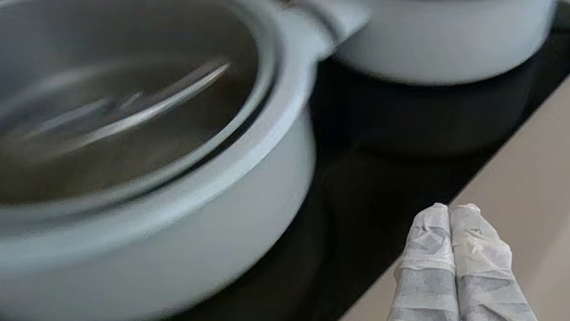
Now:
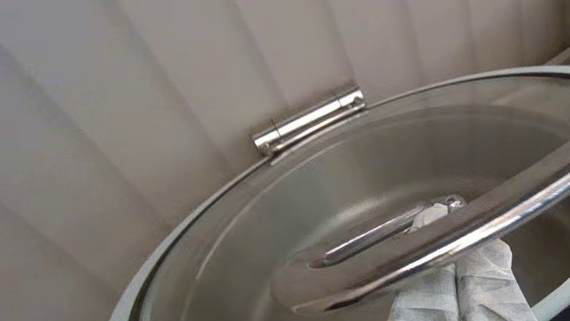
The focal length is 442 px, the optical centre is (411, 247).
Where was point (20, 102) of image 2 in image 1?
out of view
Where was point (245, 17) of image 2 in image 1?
out of view
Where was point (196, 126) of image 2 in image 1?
out of view
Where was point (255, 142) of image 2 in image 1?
out of view
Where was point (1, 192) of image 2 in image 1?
out of view
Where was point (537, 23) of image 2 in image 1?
out of view
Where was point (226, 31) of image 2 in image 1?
out of view
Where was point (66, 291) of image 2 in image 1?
out of view
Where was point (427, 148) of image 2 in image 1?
[131, 16]
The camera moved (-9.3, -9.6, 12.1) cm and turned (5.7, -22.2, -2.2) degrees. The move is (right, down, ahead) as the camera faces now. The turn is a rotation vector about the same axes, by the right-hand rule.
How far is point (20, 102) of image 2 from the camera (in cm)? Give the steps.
Same point in image 1: out of view, so can't triangulate
Estimated depth ~ 31.9 cm
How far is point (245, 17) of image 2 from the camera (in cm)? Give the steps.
Same point in image 1: out of view, so can't triangulate
Estimated depth ~ 37.5 cm
